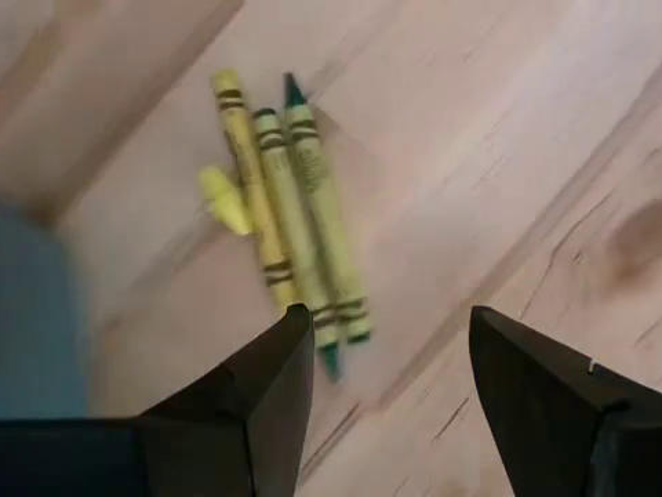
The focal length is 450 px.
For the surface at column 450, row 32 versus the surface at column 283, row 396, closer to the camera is the surface at column 283, row 396.
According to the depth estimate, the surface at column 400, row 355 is 14.6 cm from the camera.
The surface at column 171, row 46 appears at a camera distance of 16.4 cm.
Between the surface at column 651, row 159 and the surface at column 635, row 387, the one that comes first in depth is the surface at column 635, row 387.
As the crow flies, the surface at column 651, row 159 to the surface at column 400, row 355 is 10.0 cm.
